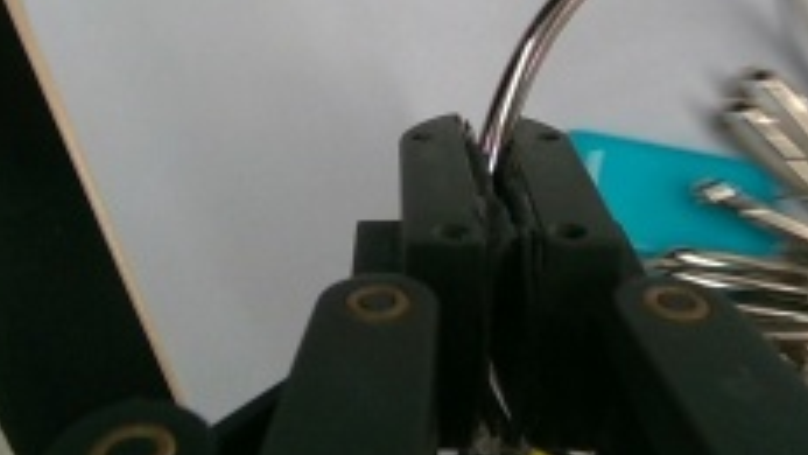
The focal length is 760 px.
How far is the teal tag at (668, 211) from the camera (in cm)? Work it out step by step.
Actual size ~ 2.0 cm
Edges: (662, 249), (680, 149)
Size in the image = sqrt((680 - 662)**2 + (249 - 149)**2) = 102 px
Depth = focal length * actual size / size in the image = 760 * 2.0 / 102 = 14.9 cm
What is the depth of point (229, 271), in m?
0.162
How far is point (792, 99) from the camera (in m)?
0.144
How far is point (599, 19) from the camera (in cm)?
15.5
